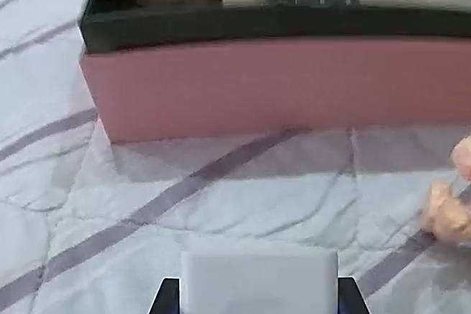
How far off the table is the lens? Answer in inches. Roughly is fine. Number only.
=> 5
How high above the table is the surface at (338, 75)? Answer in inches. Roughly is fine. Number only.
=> 1
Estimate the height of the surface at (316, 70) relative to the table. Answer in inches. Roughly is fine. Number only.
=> 1
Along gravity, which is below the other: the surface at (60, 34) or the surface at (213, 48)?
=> surface at (60, 34)
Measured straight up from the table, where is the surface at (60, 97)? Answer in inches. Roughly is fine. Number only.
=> 0
